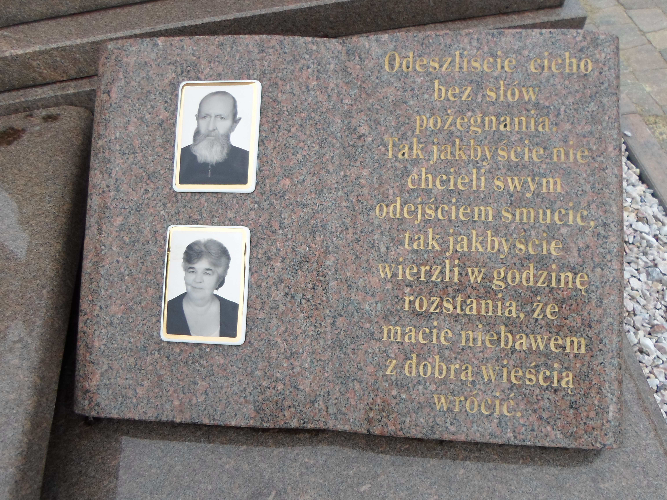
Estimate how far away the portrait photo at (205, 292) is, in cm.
49.2
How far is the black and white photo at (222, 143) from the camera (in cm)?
50.4
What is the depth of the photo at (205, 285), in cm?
49.2
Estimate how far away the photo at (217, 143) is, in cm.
50.4
